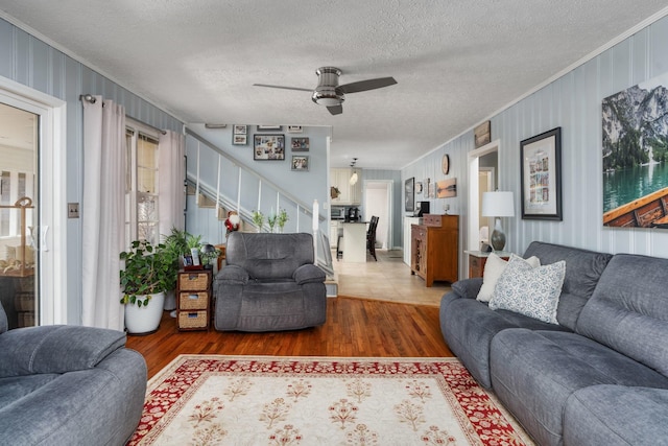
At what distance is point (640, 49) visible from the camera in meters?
2.41

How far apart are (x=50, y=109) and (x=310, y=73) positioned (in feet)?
6.80

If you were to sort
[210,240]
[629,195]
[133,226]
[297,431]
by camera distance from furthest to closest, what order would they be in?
[210,240] > [133,226] > [629,195] > [297,431]

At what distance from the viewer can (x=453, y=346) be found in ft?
9.37

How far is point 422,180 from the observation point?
8.10m

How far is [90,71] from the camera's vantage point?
3.13 meters

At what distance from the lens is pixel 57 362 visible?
5.17 ft

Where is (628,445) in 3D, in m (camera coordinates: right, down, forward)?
(0.97, 0.73, 1.19)

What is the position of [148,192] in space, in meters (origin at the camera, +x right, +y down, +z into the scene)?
(-2.18, -0.36, 4.25)

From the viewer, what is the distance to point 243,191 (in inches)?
217

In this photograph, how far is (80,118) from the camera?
3.01m

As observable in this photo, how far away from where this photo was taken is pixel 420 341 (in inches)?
130

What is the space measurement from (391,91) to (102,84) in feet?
9.05

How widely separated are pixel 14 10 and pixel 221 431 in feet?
9.26

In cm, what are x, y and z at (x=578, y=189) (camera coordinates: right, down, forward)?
(204, -28, 301)

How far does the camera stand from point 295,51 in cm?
284

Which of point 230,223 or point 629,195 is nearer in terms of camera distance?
point 629,195

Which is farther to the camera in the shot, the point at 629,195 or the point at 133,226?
the point at 133,226

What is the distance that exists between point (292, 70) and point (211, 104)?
1.55m

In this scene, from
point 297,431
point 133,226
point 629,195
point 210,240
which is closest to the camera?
point 297,431

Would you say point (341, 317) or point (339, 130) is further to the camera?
point (339, 130)

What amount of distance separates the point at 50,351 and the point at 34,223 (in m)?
1.54

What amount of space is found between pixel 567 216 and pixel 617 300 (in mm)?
1223
